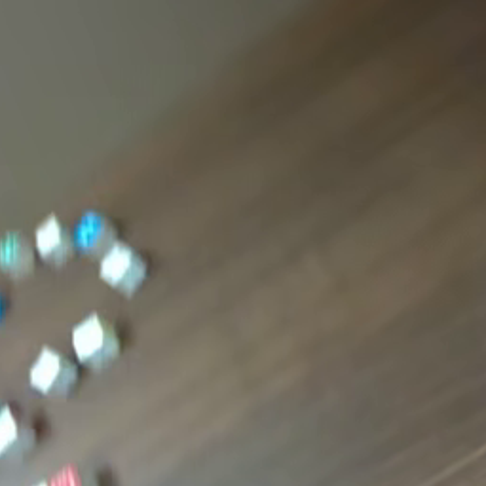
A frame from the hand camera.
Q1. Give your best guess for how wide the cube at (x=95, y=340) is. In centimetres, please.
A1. Approximately 4.5 cm.

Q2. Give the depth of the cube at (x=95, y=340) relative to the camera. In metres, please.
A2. I'd say 0.584 m.

